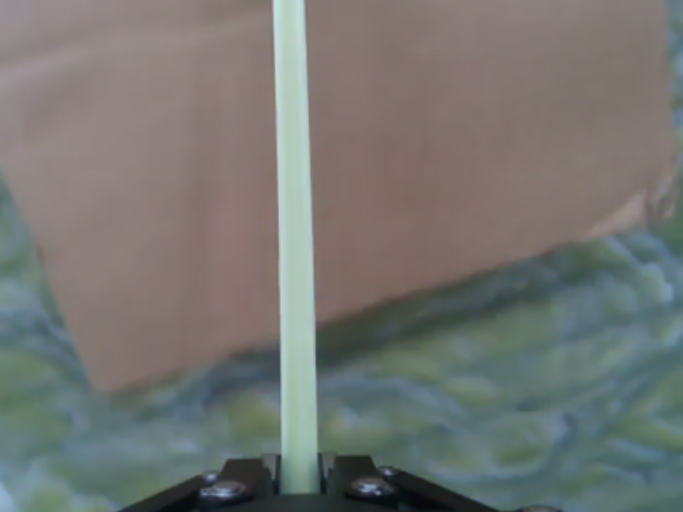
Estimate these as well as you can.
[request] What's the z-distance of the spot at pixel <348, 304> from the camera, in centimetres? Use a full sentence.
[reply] Measured from the camera, the spot at pixel <348, 304> is 45.7 centimetres away.
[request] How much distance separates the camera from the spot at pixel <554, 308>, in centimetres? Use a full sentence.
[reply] The spot at pixel <554, 308> is at a depth of 47.9 centimetres.
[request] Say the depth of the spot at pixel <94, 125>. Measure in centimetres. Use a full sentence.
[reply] The camera is separated from the spot at pixel <94, 125> by 39.5 centimetres.
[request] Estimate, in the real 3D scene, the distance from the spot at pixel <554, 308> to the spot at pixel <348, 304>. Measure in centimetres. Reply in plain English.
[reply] Straight-line distance, the spot at pixel <554, 308> to the spot at pixel <348, 304>: 13.1 centimetres.
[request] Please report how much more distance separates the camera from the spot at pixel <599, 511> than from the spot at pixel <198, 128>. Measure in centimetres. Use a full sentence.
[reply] Compared with the spot at pixel <198, 128>, the spot at pixel <599, 511> is farther from the lens by 15.2 centimetres.
